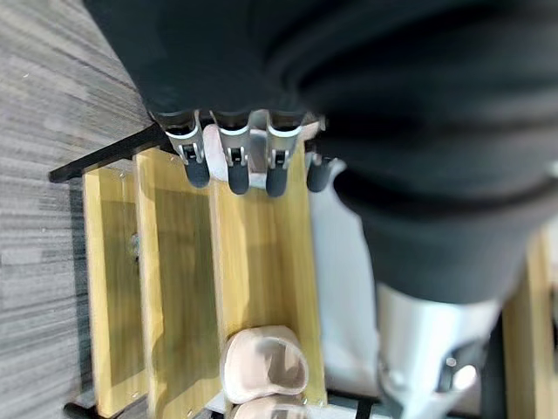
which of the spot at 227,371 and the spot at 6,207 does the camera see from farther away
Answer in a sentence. It would be the spot at 6,207.
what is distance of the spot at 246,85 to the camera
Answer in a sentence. It's 7.2 cm away.
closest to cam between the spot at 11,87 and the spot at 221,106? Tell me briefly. The spot at 221,106, I think.
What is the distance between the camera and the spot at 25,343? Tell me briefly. About 51.8 cm from the camera.
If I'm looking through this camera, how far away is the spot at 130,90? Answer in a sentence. It's about 75.1 cm away.
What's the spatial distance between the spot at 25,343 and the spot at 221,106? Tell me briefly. About 70.0 cm apart.
